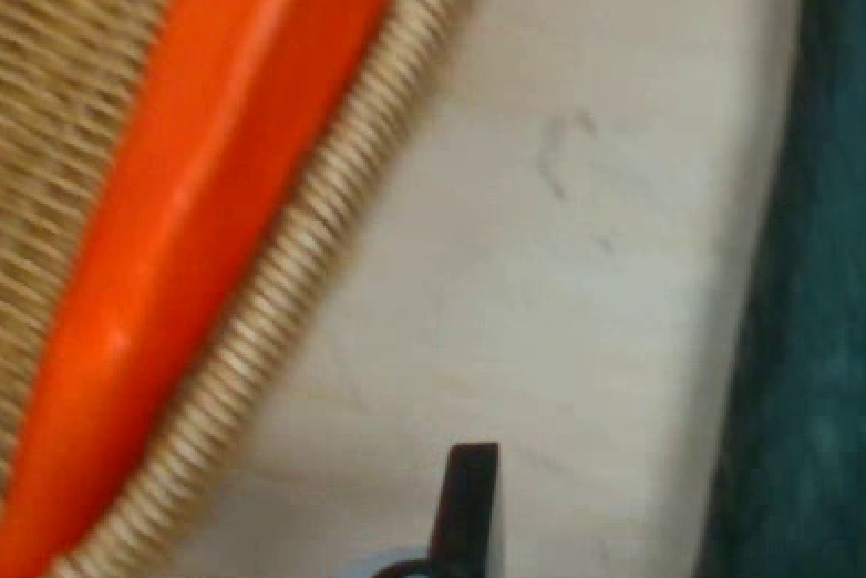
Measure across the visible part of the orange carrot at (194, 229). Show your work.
Actual size ~ 3.3 cm
Edge pixels: (105, 191), (251, 254)
Apparent size = sqrt((251 - 105)**2 + (254 - 191)**2) = 159 px
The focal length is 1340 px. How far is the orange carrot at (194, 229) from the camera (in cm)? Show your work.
Distance from the camera = focal length * actual size / apparent size = 1340 * 3.3 / 159 = 27.8 cm
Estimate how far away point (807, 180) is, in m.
0.285
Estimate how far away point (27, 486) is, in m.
0.283
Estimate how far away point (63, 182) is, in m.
0.321
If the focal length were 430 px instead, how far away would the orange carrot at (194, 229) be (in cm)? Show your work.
Distance from the camera = focal length * actual size / apparent size = 430 * 3.3 / 159 = 8.9 cm
